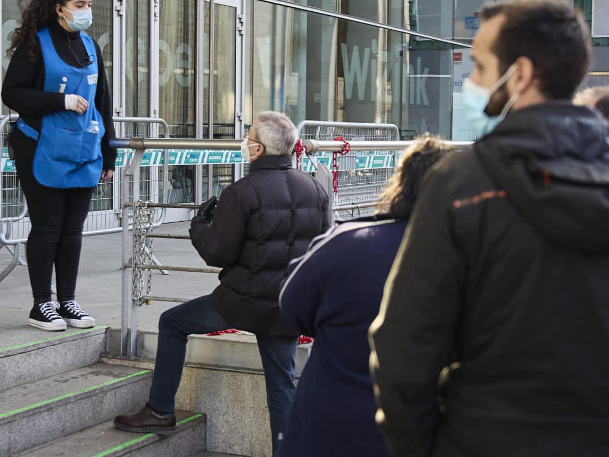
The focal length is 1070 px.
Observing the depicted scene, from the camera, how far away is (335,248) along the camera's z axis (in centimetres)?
284

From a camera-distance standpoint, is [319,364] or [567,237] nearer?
[567,237]

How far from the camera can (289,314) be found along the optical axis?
293 centimetres

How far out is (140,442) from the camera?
5212 mm

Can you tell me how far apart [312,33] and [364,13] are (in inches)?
77.1

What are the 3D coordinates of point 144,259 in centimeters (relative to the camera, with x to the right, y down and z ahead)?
(-92, 18, 610)

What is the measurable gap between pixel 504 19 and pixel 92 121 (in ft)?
13.3

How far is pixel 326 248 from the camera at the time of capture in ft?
9.38

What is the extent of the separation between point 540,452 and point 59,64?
433cm

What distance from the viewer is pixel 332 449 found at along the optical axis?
8.99 ft

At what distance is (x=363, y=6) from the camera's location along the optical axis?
17681 millimetres

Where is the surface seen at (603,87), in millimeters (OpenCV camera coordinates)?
(864, -407, 3095)

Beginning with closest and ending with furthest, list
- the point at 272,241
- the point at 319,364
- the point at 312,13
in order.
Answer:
1. the point at 319,364
2. the point at 272,241
3. the point at 312,13

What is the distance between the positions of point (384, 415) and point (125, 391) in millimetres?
3796

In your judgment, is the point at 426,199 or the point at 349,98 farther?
the point at 349,98

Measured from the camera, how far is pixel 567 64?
6.56ft

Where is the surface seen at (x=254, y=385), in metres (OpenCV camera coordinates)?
(-0.26, 0.83, 5.69)

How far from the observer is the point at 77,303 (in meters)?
6.53

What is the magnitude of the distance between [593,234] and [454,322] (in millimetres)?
301

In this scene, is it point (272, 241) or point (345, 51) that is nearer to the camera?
point (272, 241)

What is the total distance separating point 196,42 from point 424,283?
11788mm

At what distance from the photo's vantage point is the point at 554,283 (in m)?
1.86

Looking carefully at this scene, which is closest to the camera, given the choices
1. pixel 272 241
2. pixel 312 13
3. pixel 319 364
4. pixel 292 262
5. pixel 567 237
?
pixel 567 237
